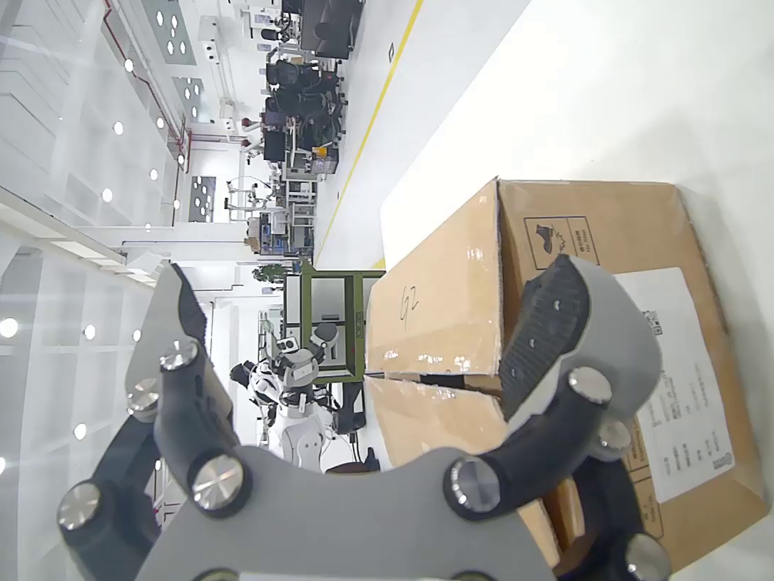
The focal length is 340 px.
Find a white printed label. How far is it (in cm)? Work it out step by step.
Position in the image: (682, 399)
Opposite edges: (651, 270), (697, 487)
Span in pixels = √((697 - 651)² + (487 - 270)²) = 222 px
Physical span ≈ 13.7 cm
Distance from the camera = focal length × physical span / span in pixels = 340 × 13.7 / 222 = 21.0 cm
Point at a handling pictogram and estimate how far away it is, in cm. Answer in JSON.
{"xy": [557, 240], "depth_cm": 21.4}
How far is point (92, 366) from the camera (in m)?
4.86
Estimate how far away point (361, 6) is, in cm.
374.0
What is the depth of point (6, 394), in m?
3.56
